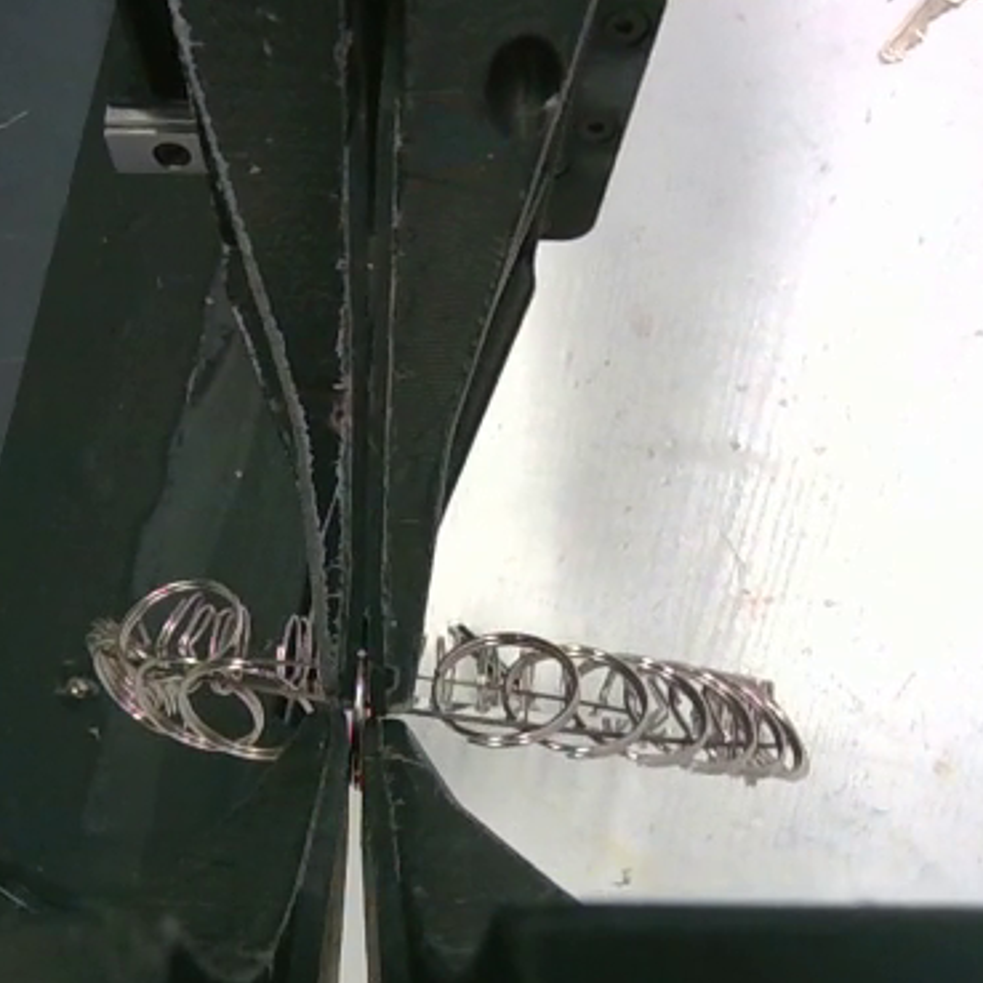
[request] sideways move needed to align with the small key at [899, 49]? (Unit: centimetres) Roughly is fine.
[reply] That's 18 centimetres right.
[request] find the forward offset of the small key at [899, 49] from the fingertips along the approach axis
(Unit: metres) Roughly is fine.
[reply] 0.28 metres in the pointing direction.
